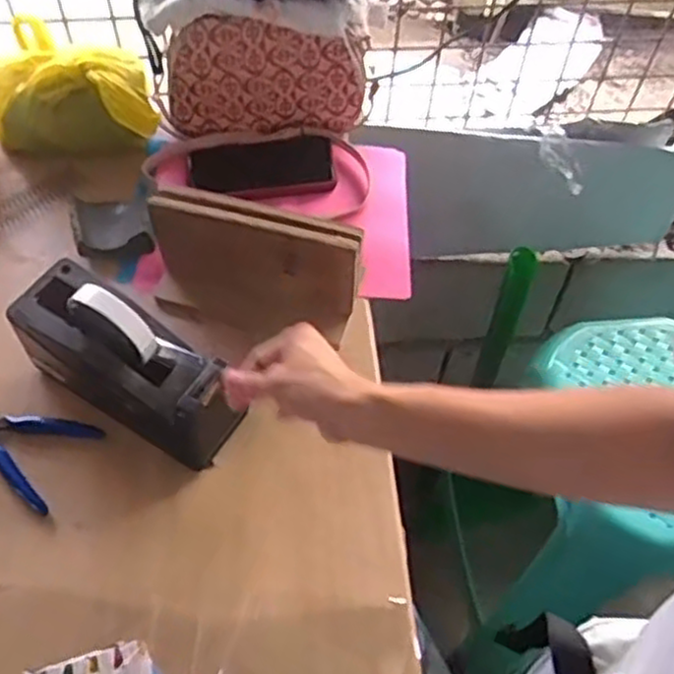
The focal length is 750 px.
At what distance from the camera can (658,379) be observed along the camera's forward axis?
108.8cm

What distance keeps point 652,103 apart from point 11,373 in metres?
0.94

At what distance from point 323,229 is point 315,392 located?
204mm

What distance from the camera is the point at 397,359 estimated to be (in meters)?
1.46

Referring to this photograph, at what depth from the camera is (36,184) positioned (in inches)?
34.09

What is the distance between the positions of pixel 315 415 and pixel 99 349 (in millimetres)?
216

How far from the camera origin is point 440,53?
953mm

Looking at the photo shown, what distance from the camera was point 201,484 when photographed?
64.2 centimetres

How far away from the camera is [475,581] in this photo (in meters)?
1.39

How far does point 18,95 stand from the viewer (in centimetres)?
80.9

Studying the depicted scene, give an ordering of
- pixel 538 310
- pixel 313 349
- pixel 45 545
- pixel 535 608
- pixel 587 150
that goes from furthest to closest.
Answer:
pixel 538 310, pixel 535 608, pixel 587 150, pixel 45 545, pixel 313 349

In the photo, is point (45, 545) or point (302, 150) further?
point (302, 150)

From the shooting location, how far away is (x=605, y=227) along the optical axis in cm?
124.8

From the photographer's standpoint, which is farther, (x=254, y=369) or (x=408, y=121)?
(x=408, y=121)

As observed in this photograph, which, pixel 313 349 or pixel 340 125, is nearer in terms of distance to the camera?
pixel 313 349

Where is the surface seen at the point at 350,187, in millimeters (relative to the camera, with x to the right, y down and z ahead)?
(16, -172, 857)

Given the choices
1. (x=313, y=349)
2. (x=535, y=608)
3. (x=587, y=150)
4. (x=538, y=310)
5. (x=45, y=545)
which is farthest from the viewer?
(x=538, y=310)

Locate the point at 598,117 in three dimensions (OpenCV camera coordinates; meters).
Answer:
(0.384, -0.323, 1.112)

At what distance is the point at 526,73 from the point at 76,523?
0.83 metres

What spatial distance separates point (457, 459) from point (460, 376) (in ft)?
3.29

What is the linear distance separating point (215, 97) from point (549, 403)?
21.93 inches

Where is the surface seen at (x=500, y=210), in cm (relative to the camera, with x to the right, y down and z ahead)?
(25.7, -20.1, 118.8)

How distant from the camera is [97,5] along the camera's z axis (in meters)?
0.85
